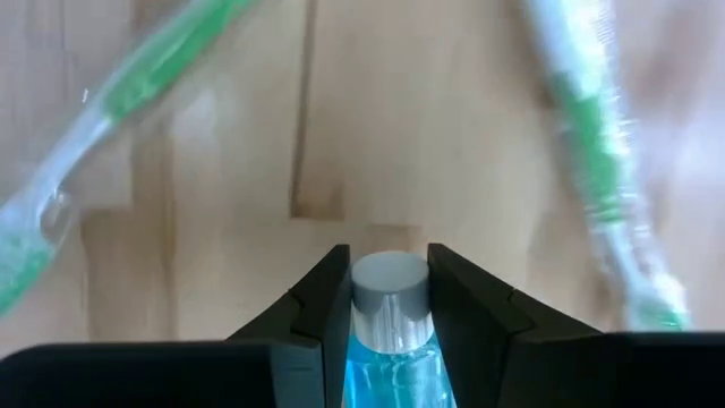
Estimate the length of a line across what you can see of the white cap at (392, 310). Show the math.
Real size ~ 2.8 cm
Opposite edges: (391, 251), (393, 352)
Size in pixels = sqrt((393 - 391)**2 + (352 - 251)**2) = 101 px
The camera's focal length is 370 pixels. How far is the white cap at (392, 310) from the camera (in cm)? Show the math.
Distance from the camera = focal length * real size / size in pixels = 370 * 2.8 / 101 = 10.3 cm
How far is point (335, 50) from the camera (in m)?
0.106
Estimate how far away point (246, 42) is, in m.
0.101
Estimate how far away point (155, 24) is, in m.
0.095
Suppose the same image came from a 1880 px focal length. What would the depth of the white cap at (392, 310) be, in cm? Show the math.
Distance from the camera = focal length * real size / size in pixels = 1880 * 2.8 / 101 = 52.1 cm
